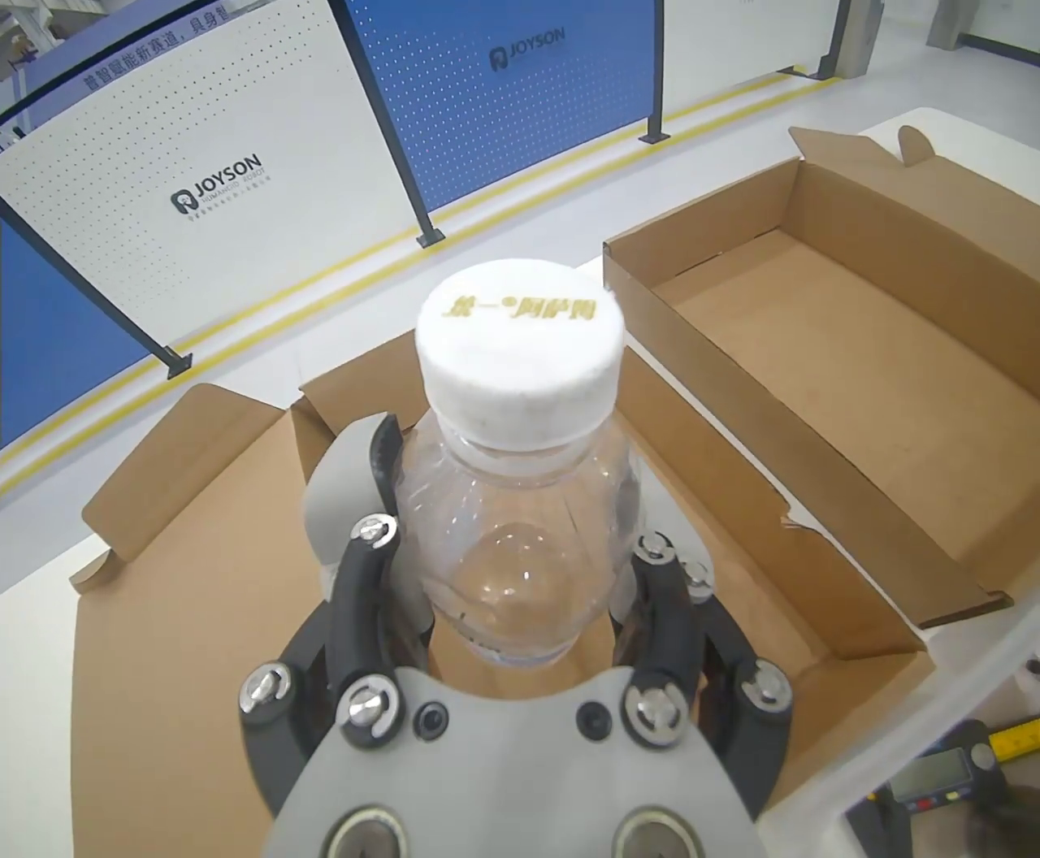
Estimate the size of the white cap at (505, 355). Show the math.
Physical span ≈ 3.5 cm
Edge pixels: (418, 355), (621, 355)
Span in the image = 621 − 418 = 203 px
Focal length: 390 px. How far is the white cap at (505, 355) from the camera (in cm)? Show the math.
Depth = focal length × physical span ÷ span in the image = 390 × 3.5 ÷ 203 = 6.7 cm
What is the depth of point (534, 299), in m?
0.073
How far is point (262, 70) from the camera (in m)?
1.369
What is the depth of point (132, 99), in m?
1.248
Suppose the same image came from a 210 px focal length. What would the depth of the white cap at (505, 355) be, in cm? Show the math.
Depth = focal length × physical span ÷ span in the image = 210 × 3.5 ÷ 203 = 3.6 cm
